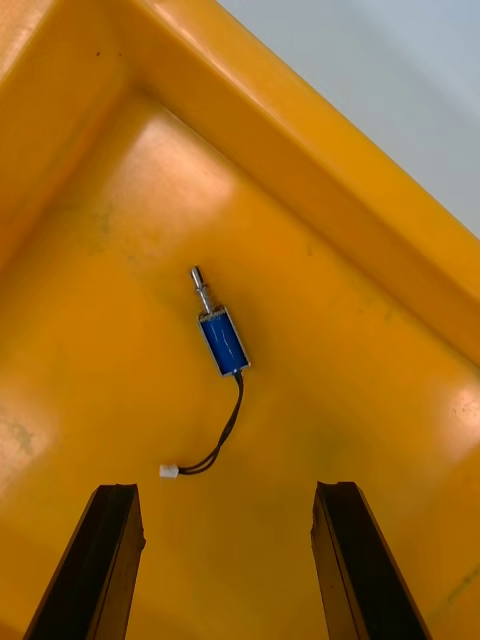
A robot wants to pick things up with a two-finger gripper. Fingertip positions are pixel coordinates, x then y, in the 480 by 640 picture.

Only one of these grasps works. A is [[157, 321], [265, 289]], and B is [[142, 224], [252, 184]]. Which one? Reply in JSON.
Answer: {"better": "A", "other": "misses"}

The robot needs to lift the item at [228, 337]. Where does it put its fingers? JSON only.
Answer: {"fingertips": [[178, 333], [250, 304]]}

